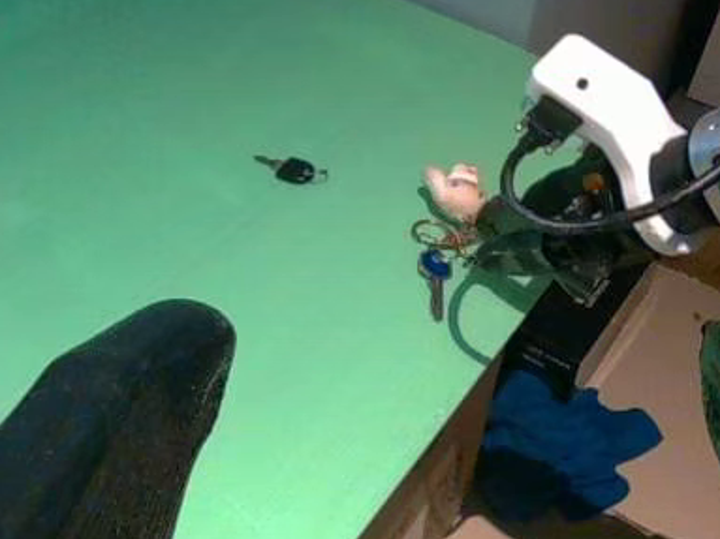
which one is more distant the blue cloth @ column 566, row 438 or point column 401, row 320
blue cloth @ column 566, row 438

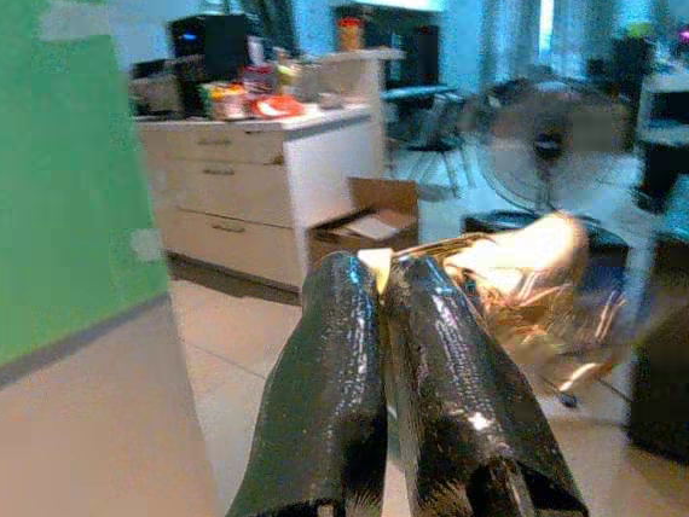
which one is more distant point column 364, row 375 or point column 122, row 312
point column 122, row 312

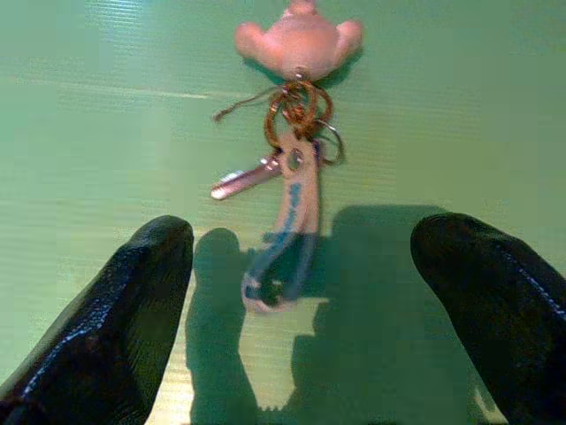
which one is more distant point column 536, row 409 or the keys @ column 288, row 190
keys @ column 288, row 190

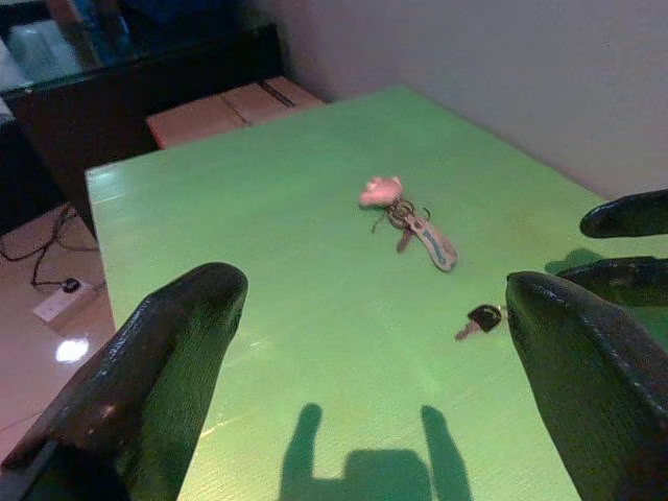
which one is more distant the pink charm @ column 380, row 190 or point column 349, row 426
pink charm @ column 380, row 190

